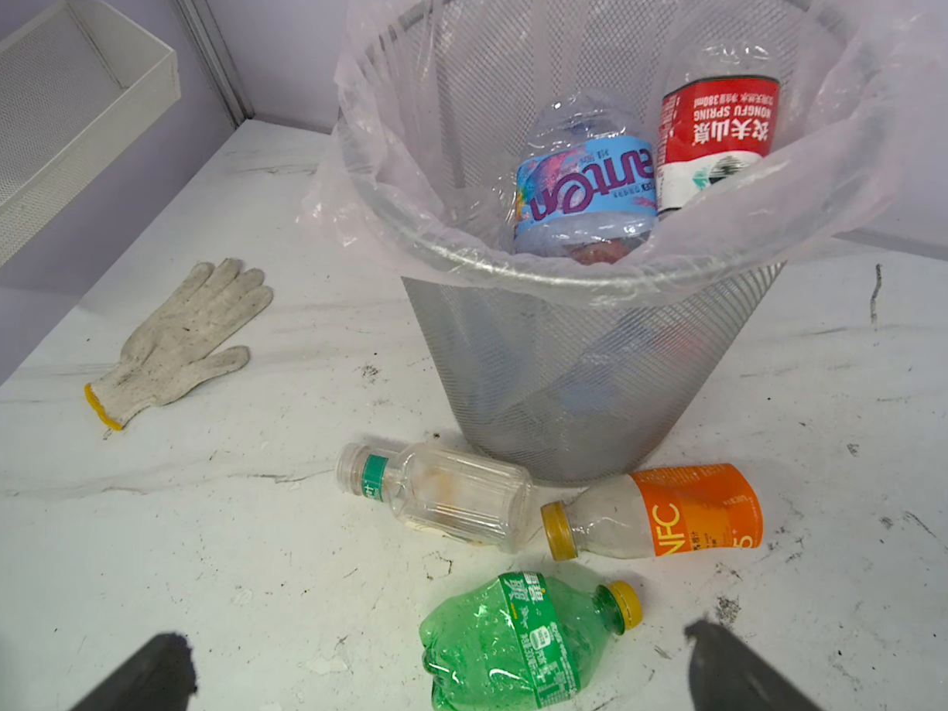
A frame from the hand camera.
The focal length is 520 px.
Tell me whether the squashed green bottle has to head closer to the camera or farther from the camera to reach the white knitted glove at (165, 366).
Farther.
The white knitted glove is fixed in place; which horizontal direction should the yellow cap at (557, 528) be shifted to reach it?
Left.
Within the camera frame, is the yellow cap at (557, 528) situated up or down from the squashed green bottle?
Up.
For the blue label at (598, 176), the stationary target, which direction must the white knitted glove be moved horizontally in the image?
Right.
With the white knitted glove as the destination, does the blue label travel closer to the camera or farther from the camera?
Farther.
